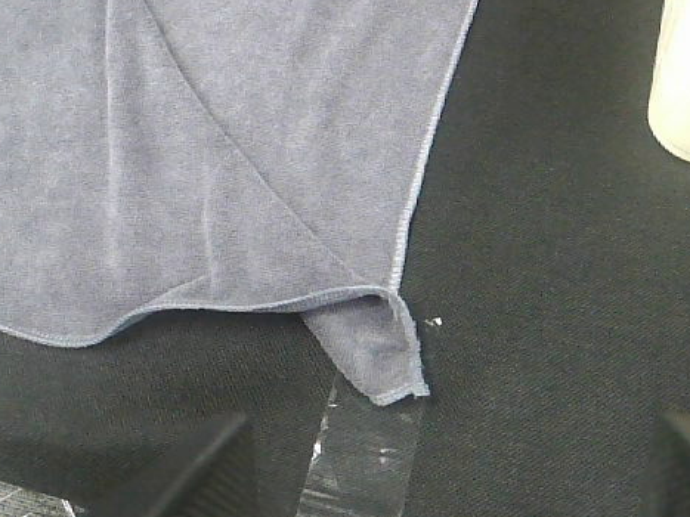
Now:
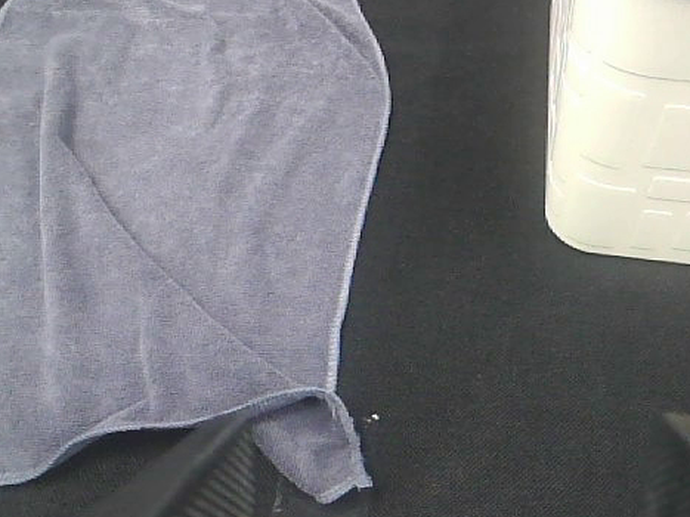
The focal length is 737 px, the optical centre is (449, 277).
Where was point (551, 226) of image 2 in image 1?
[653, 129]
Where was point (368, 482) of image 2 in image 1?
[425, 390]
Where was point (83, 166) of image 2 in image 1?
[152, 12]
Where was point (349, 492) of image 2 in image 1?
[405, 398]
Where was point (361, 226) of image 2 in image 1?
[441, 108]
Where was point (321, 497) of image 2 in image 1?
[376, 398]
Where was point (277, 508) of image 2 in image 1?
[331, 403]
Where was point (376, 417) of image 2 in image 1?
[438, 321]
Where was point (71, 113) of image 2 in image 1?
out of view
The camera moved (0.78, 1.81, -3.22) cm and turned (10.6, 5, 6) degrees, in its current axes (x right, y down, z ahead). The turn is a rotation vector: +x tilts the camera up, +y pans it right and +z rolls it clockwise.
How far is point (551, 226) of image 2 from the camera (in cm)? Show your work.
Match in image 1: (653, 129)
Lens distortion: small
With the camera's turn undone = (653, 129) rotated by (-10.6, -5, -6) degrees = (573, 252)
Shift in y = 252 - 226 = 26 px
Pixels from centre = 252 - 277 = -25 px
Depth = (focal length · move down - pixels from centre · move ahead) / shift = (737 · 1.81 - (-25) · (-3.22)) / 26 = (1333.97 - 80.5) / 26 = 1253.47 / 26 = 48.2 cm
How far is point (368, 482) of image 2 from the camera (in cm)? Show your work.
Match in image 1: (425, 390)
Lens distortion: small
With the camera's turn undone = (425, 390) rotated by (-10.6, -5, -6) degrees = (378, 542)
Shift in y = 542 - 482 = 60 px
Pixels from centre = 542 - 277 = 265 px
Depth = (focal length · move down - pixels from centre · move ahead) / shift = (737 · 1.81 - 265 · (-3.22)) / 60 = (1333.97 - (-853.3)) / 60 = 2187.27 / 60 = 36.5 cm
